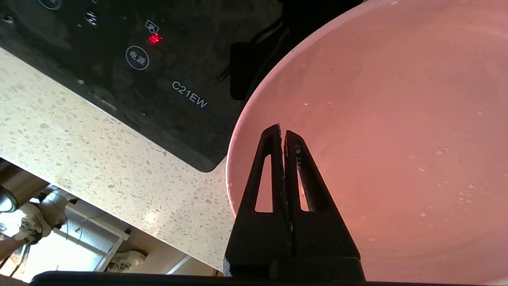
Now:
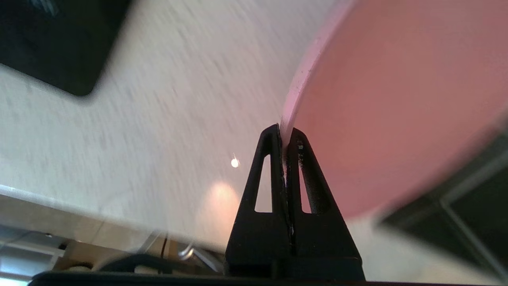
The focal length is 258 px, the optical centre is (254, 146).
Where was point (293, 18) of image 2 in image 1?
[427, 121]
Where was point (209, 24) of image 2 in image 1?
[337, 120]
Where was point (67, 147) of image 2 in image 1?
[179, 200]
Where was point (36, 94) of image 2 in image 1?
[169, 157]
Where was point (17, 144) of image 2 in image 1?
[143, 191]
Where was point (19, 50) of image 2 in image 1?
[169, 129]
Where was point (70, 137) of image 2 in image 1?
[184, 192]
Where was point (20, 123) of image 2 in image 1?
[150, 176]
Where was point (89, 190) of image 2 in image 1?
[187, 235]
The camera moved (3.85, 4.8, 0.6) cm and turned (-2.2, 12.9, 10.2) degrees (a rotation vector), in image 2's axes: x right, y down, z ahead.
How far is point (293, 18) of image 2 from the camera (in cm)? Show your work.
Match in image 1: (427, 121)
Lens distortion: small
Corrected for the turn = (427, 121) rotated by (2.2, -12.9, -10.2) degrees = (347, 92)
Parallax in y = 92 - 18 = 74 px
Pixels from centre = 92 - 146 = -54 px
Depth = (focal length × move down - pixels from centre × move ahead) / parallax = (258 × 4.8 - (-54) × 0.6) / 74 = (1238.4 - (-32.4)) / 74 = 1270.8 / 74 = 17.2 cm
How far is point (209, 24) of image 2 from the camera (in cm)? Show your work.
Match in image 1: (337, 120)
Lens distortion: small
Corrected for the turn = (337, 120) rotated by (2.2, -12.9, -10.2) degrees = (270, 103)
Parallax in y = 103 - 24 = 79 px
Pixels from centre = 103 - 146 = -43 px
Depth = (focal length × move down - pixels from centre × move ahead) / parallax = (258 × 4.8 - (-43) × 0.6) / 79 = (1238.4 - (-25.8)) / 79 = 1264.2 / 79 = 16.0 cm
